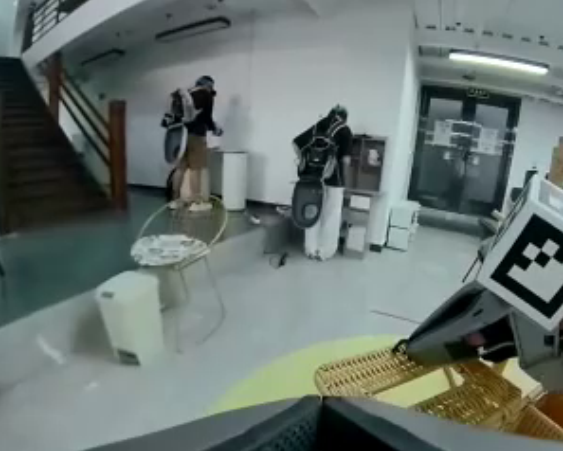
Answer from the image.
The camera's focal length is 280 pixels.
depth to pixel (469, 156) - 424.0 centimetres
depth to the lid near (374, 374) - 23.5 centimetres
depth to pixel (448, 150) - 437.4 centimetres
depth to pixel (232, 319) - 176.6 centimetres
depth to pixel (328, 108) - 315.5 centimetres
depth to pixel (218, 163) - 392.8 centimetres
